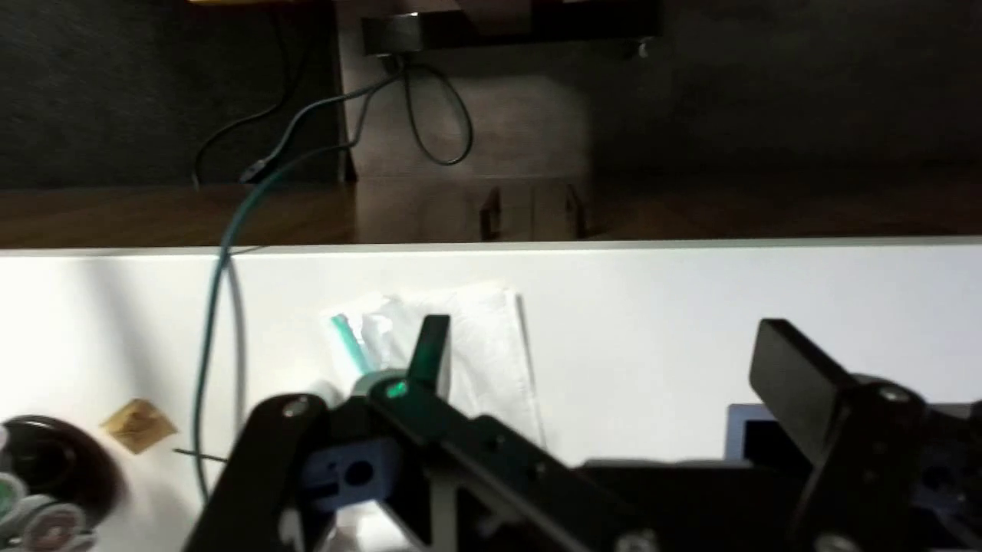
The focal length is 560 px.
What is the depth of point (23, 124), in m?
1.364
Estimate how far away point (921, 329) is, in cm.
50.4
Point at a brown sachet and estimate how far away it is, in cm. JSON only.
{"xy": [133, 427], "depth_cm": 59.6}
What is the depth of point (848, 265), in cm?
49.3
